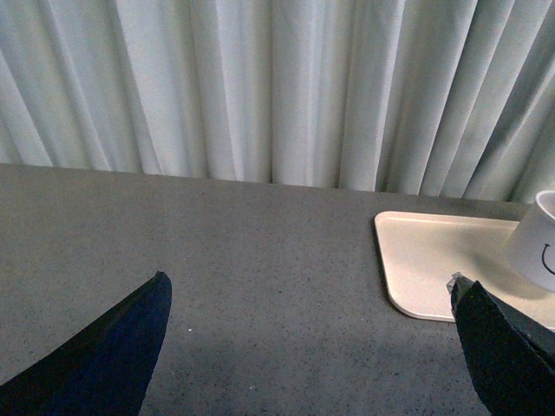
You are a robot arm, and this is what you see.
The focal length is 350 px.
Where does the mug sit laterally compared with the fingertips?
About 26.4 centimeters right, I think.
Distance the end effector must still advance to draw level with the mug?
Estimated 22.2 centimeters.
